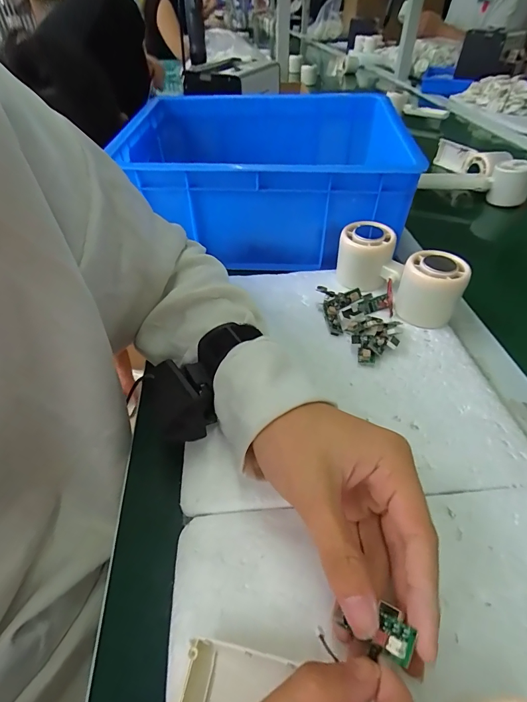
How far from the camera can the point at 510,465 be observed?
0.26 metres

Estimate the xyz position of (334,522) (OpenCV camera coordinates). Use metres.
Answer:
(0.034, 0.084, 0.181)

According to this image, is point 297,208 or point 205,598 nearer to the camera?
point 205,598

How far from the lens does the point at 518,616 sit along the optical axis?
0.649 ft

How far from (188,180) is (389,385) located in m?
0.29

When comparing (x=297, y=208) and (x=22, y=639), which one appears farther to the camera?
(x=297, y=208)

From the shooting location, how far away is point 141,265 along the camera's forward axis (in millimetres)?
274

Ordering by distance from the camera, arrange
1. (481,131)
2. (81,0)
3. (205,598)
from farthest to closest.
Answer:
(481,131), (81,0), (205,598)

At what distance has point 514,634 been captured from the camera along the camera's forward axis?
0.629 feet

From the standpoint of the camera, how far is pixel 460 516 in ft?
0.77

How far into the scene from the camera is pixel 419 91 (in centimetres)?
120.1

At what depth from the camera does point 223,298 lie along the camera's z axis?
0.30 meters

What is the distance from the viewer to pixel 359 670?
0.498 feet

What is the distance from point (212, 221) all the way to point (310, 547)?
0.34 meters

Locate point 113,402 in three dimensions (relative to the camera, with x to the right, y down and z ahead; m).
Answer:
(-0.100, 0.034, 0.249)

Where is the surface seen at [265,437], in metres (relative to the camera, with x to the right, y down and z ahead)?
(0.001, 0.048, 0.208)

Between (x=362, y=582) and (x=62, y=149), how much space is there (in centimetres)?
26.5

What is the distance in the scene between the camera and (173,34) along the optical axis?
5.510 feet

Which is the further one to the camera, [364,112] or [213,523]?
[364,112]

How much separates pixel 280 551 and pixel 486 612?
0.11 metres

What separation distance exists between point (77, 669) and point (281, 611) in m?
0.21

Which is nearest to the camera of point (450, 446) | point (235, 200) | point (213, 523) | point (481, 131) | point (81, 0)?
point (213, 523)

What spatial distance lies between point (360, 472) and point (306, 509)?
0.03 meters
